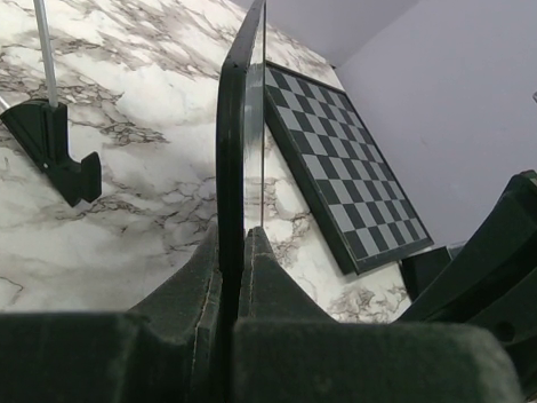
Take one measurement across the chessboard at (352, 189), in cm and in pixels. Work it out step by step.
Real span ≈ 31.2 cm
Edges: (293, 72), (390, 262)
Span in the image = √((390 - 293)² + (262 - 72)²) = 213 px
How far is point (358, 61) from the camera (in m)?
0.971
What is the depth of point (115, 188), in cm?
32.8
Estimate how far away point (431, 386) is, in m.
0.030
